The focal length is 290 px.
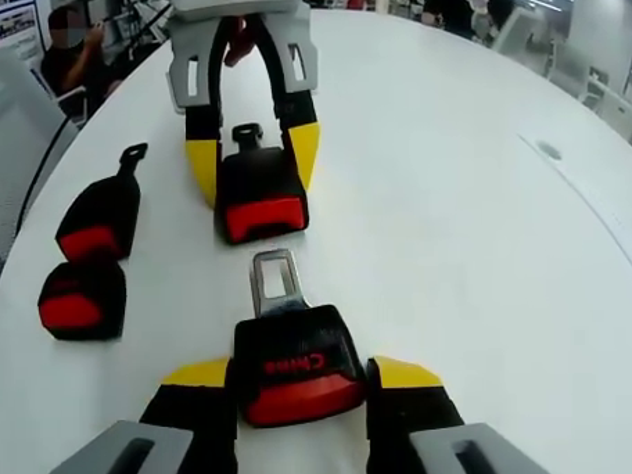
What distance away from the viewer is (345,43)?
1.858 feet

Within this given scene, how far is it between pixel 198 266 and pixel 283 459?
0.116 meters

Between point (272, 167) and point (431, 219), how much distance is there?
0.112 meters

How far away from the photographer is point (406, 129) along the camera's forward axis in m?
0.274

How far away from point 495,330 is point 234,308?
0.144 m

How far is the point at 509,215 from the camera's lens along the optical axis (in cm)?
19.6

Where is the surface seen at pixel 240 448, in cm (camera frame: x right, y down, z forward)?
(-3.0, 9.2, 10.0)

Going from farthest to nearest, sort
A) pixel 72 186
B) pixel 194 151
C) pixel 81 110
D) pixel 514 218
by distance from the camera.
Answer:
pixel 81 110, pixel 72 186, pixel 514 218, pixel 194 151

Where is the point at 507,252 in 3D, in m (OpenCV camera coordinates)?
(0.133, 0.011, 0.171)

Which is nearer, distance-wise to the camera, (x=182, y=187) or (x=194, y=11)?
(x=194, y=11)

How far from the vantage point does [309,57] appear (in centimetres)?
16.6

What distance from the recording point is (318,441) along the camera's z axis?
104 millimetres

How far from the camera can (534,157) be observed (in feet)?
0.854

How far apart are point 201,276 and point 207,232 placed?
35 millimetres

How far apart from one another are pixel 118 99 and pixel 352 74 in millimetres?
392

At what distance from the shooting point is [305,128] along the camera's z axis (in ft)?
0.595

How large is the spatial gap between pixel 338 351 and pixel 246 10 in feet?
0.626

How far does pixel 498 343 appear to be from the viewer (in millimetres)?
131

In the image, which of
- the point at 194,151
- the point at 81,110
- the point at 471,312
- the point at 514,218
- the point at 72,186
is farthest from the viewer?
the point at 81,110

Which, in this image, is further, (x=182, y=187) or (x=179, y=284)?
(x=182, y=187)

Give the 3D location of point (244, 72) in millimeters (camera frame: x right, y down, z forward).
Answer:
(-109, -263, 406)

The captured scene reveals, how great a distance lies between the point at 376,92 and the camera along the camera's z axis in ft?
1.123

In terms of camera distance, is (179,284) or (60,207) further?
(60,207)
